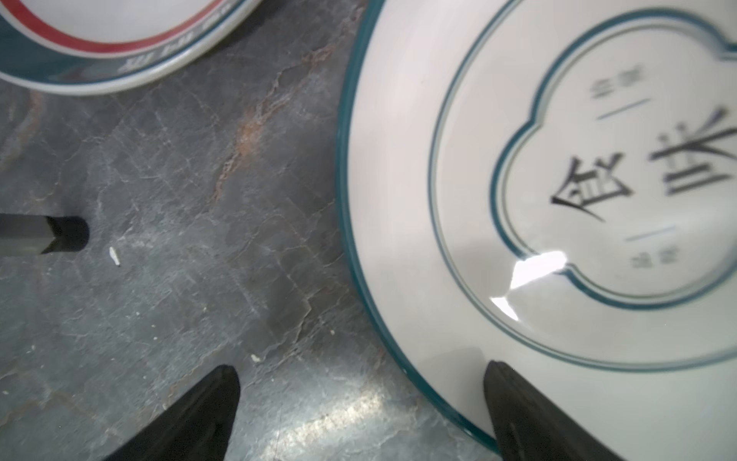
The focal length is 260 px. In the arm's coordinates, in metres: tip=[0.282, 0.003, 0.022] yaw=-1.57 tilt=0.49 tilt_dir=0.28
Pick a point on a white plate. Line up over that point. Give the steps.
White plate: at (538, 130)
Where the gripper would land: (362, 355)
Gap right in the picture ≈ 0.064 m
Gap up in the picture ≈ 0.082 m
Picture right, in the arm's axes = (cos(yaw), sin(yaw)) = (cos(-1.57), sin(-1.57)) = (0.001, -1.000)
Picture up, in the arm's axes = (-sin(yaw), cos(yaw)) = (1.000, 0.001)
Move = gap right × picture right + gap up × picture up = 0.064 × (0.001, -1.000) + 0.082 × (1.000, 0.001) = (0.082, -0.064) m
Target = tip + move = (0.282, 0.003) + (0.082, -0.064) = (0.364, -0.061) m
Distance to move = √(0.082² + (-0.064)²) = 0.104 m
Lined up to begin with (within 0.02 m)? 0.104 ≥ 0.02, so no
